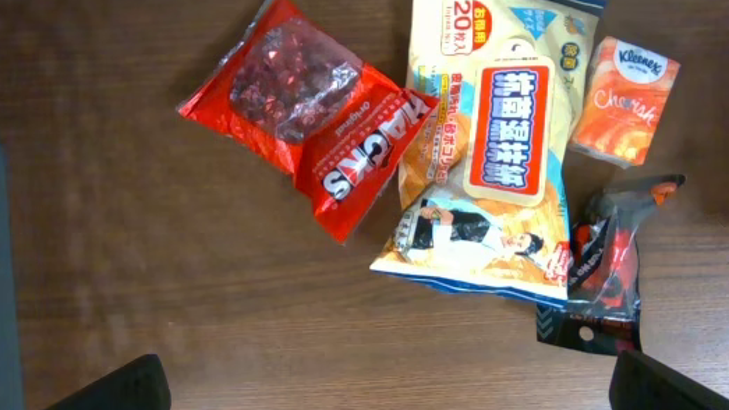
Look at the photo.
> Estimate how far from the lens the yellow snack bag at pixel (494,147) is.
approx. 11.3 in
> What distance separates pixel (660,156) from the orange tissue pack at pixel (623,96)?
approx. 2.4 in
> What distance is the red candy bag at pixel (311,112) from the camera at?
approx. 12.1 in
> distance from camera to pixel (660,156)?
approx. 12.5 in
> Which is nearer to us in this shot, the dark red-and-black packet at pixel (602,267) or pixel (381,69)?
the dark red-and-black packet at pixel (602,267)
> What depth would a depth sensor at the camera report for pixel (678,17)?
approx. 12.5 in
